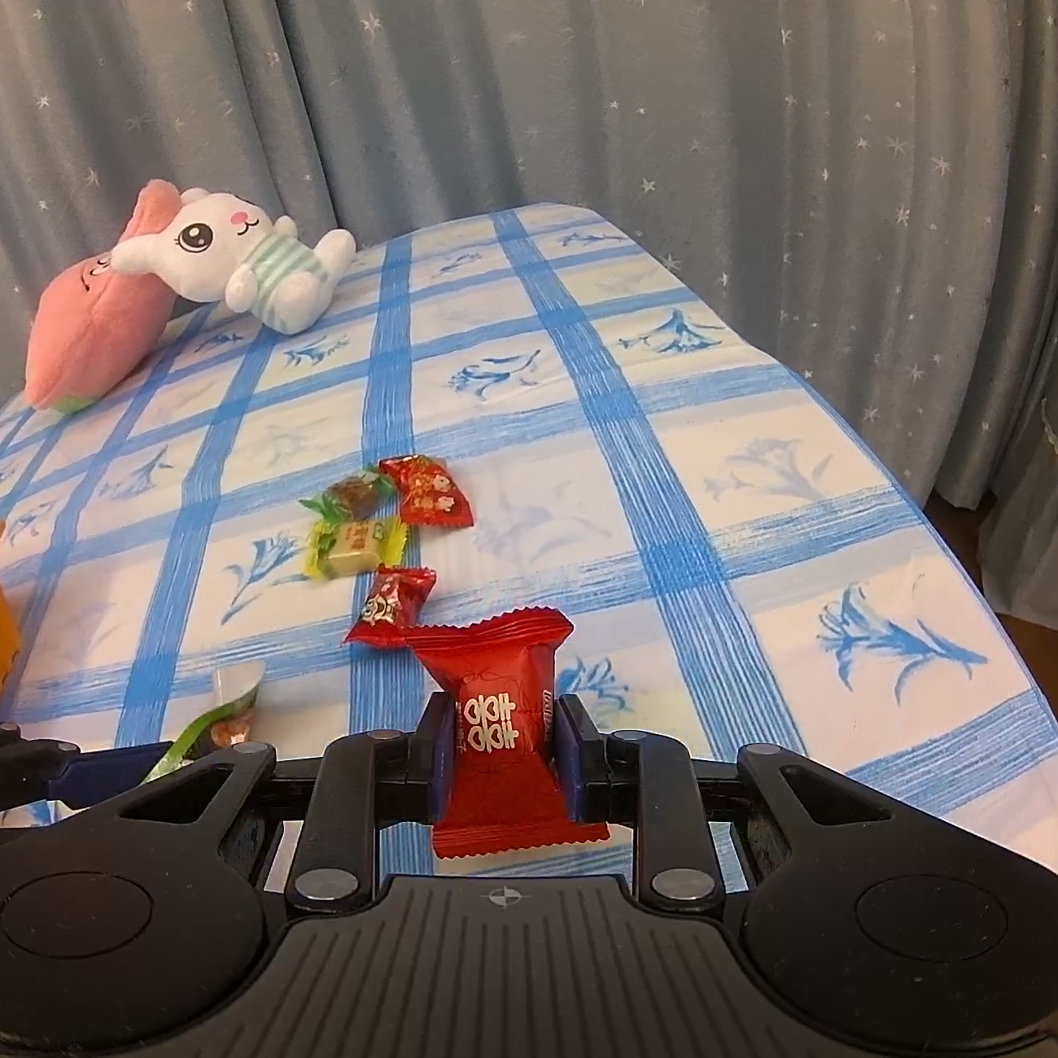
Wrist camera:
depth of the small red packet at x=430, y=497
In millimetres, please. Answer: 262 mm
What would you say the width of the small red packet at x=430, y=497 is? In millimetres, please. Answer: 26 mm
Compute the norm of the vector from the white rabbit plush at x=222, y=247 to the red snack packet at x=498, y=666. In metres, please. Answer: 0.428 m
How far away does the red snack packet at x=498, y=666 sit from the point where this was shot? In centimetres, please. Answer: 13.7 cm
